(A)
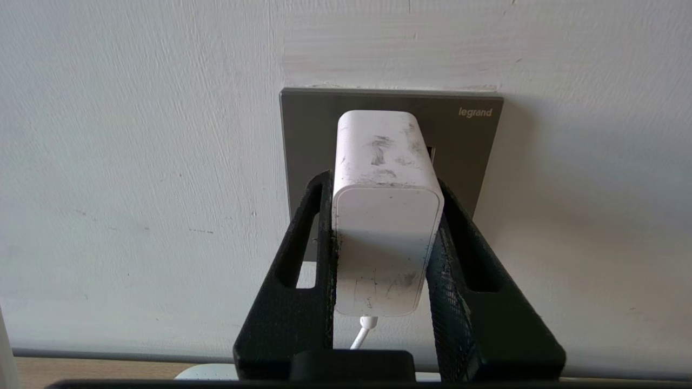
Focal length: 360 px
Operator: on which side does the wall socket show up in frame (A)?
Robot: Right.
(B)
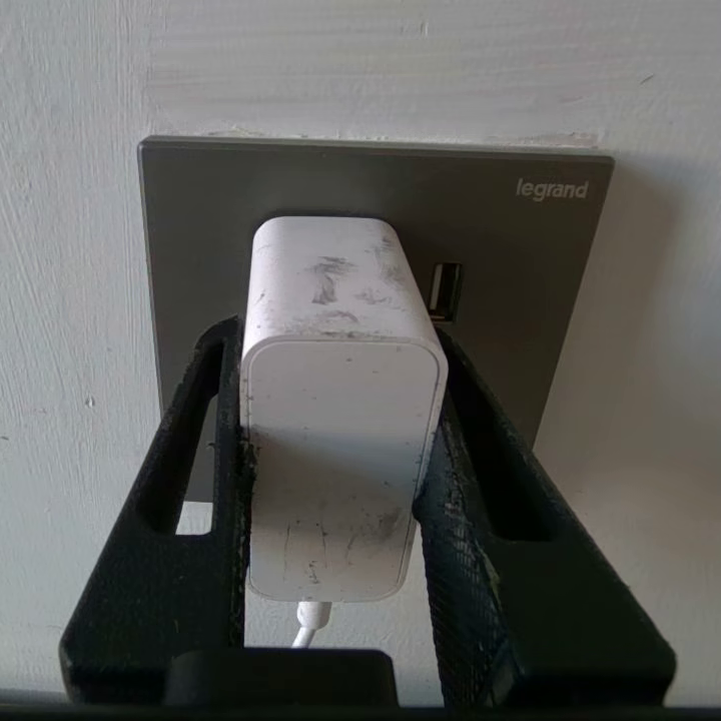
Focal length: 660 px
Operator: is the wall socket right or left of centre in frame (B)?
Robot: Left.
